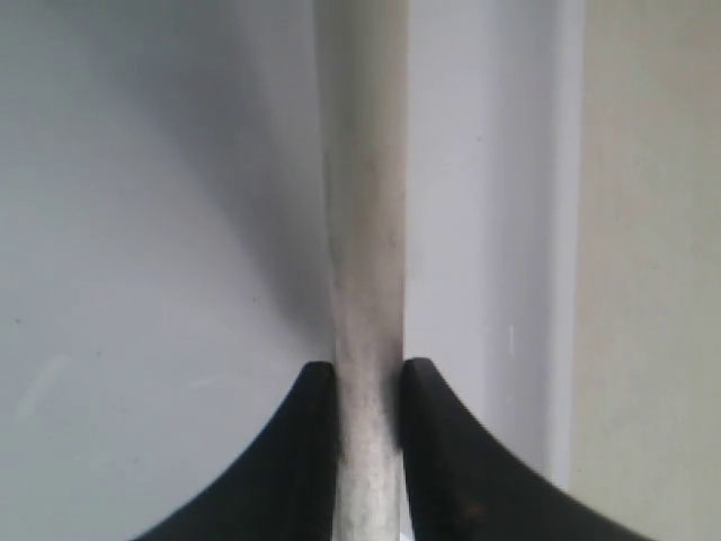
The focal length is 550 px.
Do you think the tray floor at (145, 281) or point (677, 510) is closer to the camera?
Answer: The tray floor at (145, 281) is nearer the lens.
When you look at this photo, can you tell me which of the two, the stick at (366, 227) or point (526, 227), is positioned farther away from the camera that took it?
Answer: Looks like point (526, 227).
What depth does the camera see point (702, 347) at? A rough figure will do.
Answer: It's about 17 cm away.
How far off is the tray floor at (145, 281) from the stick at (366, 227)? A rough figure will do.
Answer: Estimated: 5 cm.
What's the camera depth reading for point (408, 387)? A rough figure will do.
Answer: Estimated at 10 cm.
